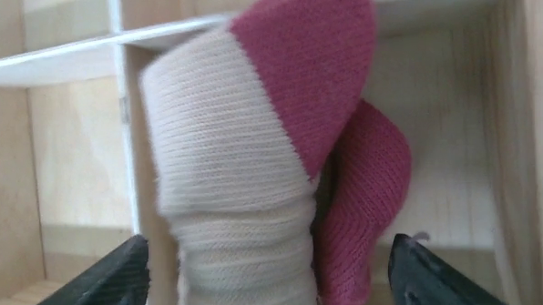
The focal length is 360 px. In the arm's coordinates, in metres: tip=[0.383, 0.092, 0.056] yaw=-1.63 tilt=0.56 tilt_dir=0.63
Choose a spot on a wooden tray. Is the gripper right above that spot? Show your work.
Wooden tray: at (58, 178)
Spot straight below the gripper: (269, 254)
Gap right in the picture ~ -0.137 m
Gap up in the picture ~ 0.003 m
Picture right, in the arm's axes = (cos(yaw), sin(yaw)) = (cos(-1.63), sin(-1.63)) = (-0.059, -0.998)
Picture up, in the arm's axes = (-sin(yaw), cos(yaw)) = (0.998, -0.059)
Move = gap right * picture right + gap up * picture up = -0.137 * (-0.059, -0.998) + 0.003 * (0.998, -0.059) = (0.011, 0.137) m
New position = tip + move = (0.383, 0.092) + (0.011, 0.137) = (0.394, 0.229) m
Length of the move = sqrt(0.011**2 + 0.137**2) = 0.137 m
Lined up (within 0.02 m)? 0.137 >= 0.02, so no
